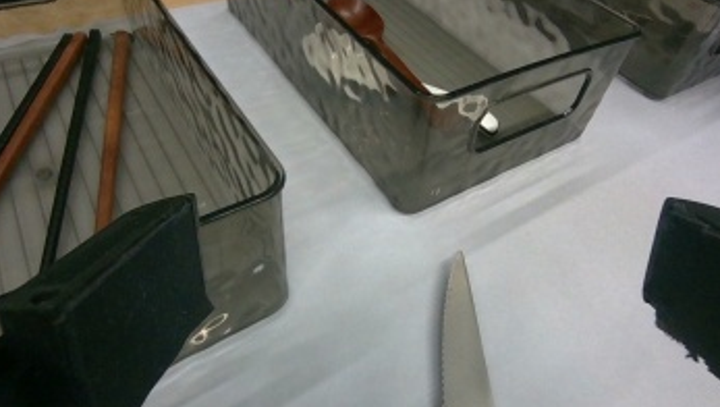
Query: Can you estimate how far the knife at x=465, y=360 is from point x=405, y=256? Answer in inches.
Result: ~2.3 inches
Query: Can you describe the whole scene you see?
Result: I see smoky, see-through bins with rippled sides on a white surface. The bin on the left holds black and reddish-brown sticks, and another holds a brown utensil and something white. A serrated blade points up from the bottom of the view, between the dark fingers of my gripper.
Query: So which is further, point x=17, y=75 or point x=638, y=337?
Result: point x=17, y=75
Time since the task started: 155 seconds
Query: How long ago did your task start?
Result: 155 seconds ago
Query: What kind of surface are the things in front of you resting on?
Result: They are resting on a flat surface with a plain white covering.
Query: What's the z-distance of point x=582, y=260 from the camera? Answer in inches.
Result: ~9.0 inches
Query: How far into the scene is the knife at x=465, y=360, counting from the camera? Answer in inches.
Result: ~7.2 inches
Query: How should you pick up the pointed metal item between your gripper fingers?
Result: I should grasp it by its handle if I can reach it, and keep the serrated edge and tip away from people.
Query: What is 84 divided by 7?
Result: 12
